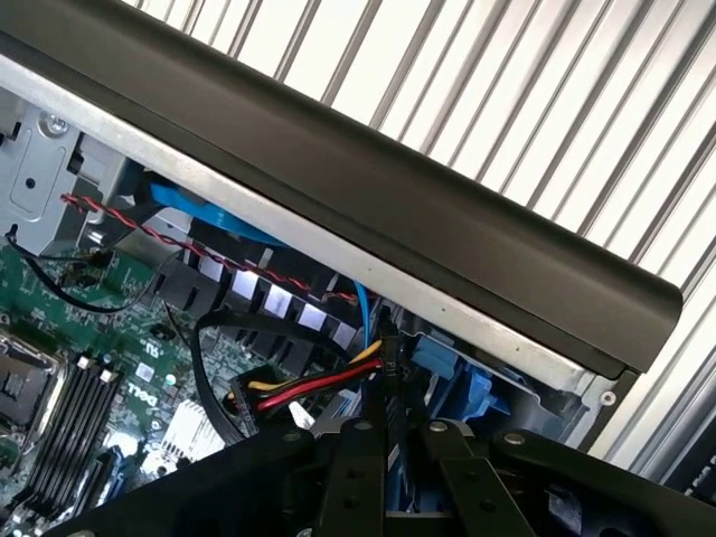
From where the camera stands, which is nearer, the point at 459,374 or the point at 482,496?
the point at 482,496

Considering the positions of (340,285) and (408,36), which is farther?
(408,36)

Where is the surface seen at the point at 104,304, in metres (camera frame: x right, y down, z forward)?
(-0.194, 0.024, 0.335)

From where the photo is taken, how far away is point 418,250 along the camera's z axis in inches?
5.72

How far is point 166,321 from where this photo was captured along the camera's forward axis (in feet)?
1.081

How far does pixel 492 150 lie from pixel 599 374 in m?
0.201

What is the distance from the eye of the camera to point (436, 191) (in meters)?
0.145

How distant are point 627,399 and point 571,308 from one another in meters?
0.226

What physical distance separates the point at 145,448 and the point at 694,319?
0.414 metres

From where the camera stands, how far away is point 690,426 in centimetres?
30.7

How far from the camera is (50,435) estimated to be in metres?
0.353

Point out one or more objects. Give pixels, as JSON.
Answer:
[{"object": "blue carrier", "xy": [450, 378]}]

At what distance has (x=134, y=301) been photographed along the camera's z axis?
1.054 feet

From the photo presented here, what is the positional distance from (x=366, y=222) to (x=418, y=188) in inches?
0.81

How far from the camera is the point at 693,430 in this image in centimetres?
30.6

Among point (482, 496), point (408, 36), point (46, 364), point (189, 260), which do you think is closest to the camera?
point (482, 496)

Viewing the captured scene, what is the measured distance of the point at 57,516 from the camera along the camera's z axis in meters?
0.359

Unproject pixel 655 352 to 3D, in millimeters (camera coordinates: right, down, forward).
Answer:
(94, 25, 138)
